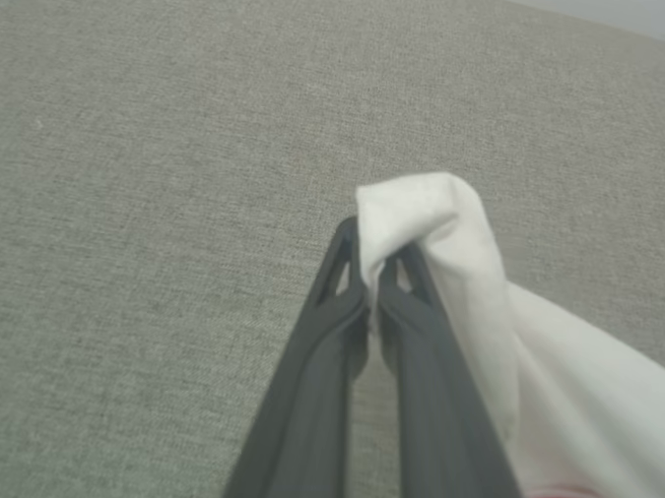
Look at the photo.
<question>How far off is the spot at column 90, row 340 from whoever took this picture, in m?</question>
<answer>0.172</answer>
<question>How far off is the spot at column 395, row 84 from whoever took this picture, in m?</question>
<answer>0.263</answer>
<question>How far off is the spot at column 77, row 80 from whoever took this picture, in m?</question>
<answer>0.243</answer>
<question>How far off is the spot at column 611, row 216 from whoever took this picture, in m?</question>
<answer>0.219</answer>
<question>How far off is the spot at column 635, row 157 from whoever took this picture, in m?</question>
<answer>0.246</answer>
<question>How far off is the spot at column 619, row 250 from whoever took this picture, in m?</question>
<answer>0.208</answer>
